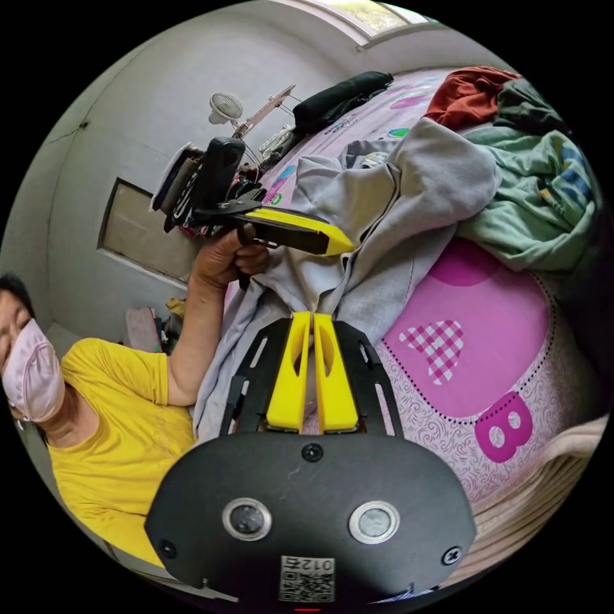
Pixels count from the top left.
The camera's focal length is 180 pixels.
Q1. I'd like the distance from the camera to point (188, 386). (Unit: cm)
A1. 25.6 cm

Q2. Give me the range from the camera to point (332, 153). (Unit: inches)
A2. 12.5 in

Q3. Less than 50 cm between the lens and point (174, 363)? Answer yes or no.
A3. yes

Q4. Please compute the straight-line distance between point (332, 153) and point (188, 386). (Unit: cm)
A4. 56.5 cm

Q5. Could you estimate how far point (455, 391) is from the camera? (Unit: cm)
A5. 7.8 cm

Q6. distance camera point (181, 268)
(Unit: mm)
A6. 1702 mm

